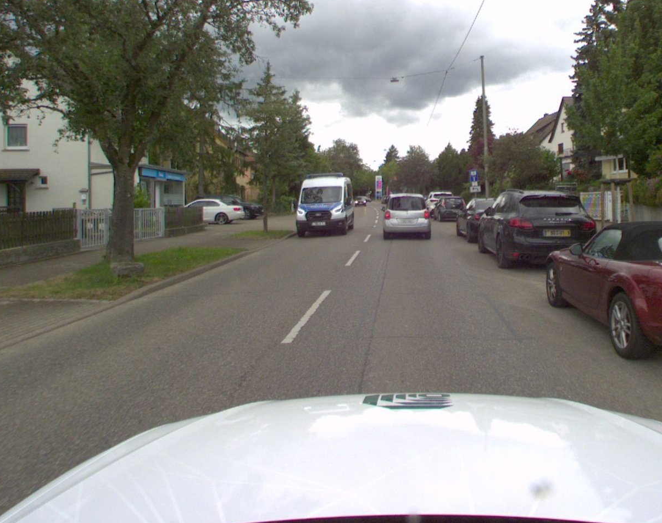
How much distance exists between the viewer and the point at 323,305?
7.61 meters

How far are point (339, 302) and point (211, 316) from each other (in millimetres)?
1716

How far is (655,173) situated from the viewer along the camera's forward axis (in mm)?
17018

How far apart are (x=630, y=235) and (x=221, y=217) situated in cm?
2689

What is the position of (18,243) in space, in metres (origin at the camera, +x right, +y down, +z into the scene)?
(-7.25, -0.52, 13.76)

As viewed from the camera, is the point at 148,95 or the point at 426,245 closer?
the point at 148,95

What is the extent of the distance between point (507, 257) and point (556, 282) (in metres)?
3.79

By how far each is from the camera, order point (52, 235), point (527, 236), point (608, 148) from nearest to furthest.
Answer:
point (527, 236) → point (608, 148) → point (52, 235)

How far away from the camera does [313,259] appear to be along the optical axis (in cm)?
1341

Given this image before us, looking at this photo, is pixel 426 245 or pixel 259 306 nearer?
pixel 259 306

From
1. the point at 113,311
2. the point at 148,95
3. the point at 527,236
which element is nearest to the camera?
the point at 113,311

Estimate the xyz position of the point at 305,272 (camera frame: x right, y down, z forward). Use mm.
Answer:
(-447, 191, 11236)

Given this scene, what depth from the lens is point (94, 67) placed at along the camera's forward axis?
10996 mm

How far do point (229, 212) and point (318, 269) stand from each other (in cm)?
1974

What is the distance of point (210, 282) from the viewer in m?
10.9

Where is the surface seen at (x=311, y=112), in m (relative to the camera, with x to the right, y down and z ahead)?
(-0.69, -6.01, 21.43)

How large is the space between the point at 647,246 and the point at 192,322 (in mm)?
5402

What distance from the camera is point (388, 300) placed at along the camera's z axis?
7634 mm

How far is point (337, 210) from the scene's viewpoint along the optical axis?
71.3 ft

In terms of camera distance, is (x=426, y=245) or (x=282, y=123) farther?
(x=282, y=123)

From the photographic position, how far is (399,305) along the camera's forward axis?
24.0 ft

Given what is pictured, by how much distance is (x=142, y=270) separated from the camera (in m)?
10.9

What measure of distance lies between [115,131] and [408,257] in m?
8.10
